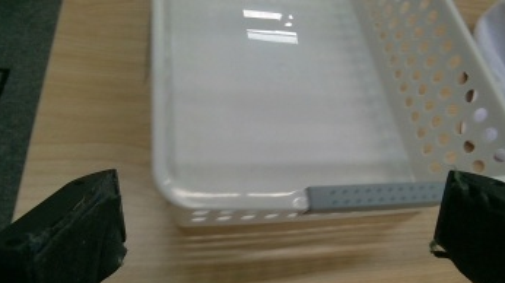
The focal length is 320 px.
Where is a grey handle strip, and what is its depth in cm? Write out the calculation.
Pixel: (375, 197)
Opposite edges: (374, 183), (375, 208)
Apparent size = √((375 − 374)² + (208 − 183)²) = 25 px
Real size ≈ 1.2 cm
Depth = focal length × real size ÷ apparent size = 320 × 1.2 ÷ 25 = 15.4 cm
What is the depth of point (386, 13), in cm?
28.7
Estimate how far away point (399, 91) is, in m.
0.275
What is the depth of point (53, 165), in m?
0.204
